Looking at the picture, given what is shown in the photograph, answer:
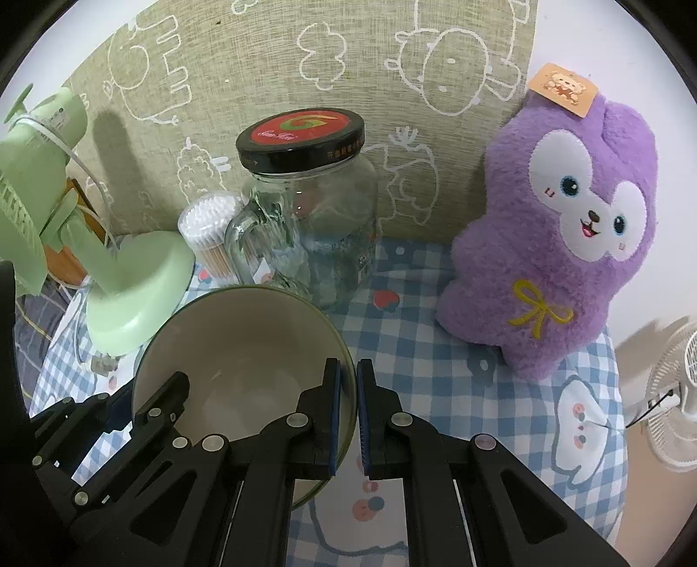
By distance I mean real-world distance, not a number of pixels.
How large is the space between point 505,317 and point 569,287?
0.047 metres

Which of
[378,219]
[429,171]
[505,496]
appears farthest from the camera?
[378,219]

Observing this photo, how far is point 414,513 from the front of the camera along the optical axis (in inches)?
1.77

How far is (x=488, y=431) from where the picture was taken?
155mm

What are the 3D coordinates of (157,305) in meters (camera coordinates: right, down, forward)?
(-0.186, 0.006, 0.215)

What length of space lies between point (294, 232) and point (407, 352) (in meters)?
0.119

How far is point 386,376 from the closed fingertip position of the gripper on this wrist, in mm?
66

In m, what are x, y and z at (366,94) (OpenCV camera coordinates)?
(0.014, -0.146, 0.150)

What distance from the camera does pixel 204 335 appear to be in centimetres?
15.0

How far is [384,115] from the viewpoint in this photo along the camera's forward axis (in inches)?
6.39

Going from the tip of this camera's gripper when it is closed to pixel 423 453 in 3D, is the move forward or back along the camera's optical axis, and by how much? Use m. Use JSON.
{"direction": "back", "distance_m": 0.067}

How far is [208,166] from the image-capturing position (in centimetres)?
21.6

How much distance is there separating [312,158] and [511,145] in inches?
4.64

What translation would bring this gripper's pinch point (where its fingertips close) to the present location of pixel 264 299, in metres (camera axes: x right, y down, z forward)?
(-0.048, -0.036, 0.019)

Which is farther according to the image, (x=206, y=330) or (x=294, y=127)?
(x=206, y=330)

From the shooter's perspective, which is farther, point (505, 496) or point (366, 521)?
point (366, 521)

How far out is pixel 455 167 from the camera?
0.605 ft

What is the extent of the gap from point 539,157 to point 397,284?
0.156 meters

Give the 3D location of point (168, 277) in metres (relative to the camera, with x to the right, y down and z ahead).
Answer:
(-0.182, -0.023, 0.230)

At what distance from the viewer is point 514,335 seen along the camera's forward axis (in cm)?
14.9

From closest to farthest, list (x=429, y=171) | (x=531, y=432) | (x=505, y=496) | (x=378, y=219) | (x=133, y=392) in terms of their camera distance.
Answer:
(x=505, y=496)
(x=133, y=392)
(x=531, y=432)
(x=429, y=171)
(x=378, y=219)

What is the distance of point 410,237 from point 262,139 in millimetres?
176

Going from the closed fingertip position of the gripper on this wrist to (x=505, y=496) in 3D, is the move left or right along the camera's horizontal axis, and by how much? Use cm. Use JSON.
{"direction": "right", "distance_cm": 3.7}

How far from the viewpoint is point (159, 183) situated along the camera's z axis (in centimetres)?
23.5

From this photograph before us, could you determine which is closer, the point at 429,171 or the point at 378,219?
the point at 429,171

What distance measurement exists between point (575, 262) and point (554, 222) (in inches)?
0.99

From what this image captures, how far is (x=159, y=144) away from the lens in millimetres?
192
